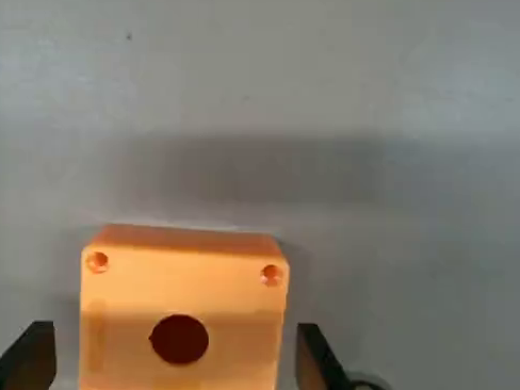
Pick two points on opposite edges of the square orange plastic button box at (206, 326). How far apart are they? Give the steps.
True span ≈ 7.5 cm
Endpoints: (81, 318), (280, 332)
Span in the image = √((280 - 81)² + (332 - 318)²) = 199 px
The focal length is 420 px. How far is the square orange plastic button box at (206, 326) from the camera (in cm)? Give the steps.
Distance from the camera = focal length × true span / span in the image = 420 × 7.5 / 199 = 15.8 cm
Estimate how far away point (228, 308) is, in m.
0.154
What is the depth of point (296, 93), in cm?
17.2
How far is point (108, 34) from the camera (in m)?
0.167
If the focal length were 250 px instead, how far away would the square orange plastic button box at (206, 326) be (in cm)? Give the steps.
Distance from the camera = focal length × true span / span in the image = 250 × 7.5 / 199 = 9.4 cm
